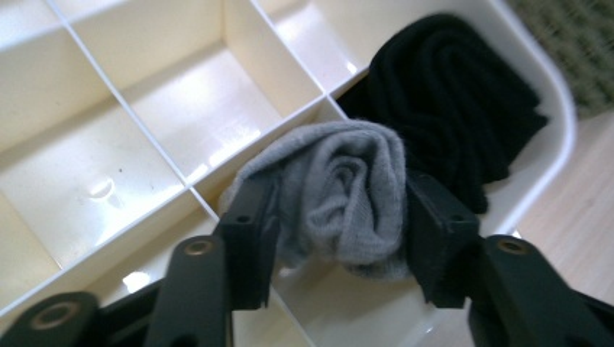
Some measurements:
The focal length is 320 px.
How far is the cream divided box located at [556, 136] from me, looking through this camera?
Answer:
~10.4 cm
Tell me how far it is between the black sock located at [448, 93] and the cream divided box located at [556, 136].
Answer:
~3.9 cm
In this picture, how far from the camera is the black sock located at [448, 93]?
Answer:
~10.6 cm
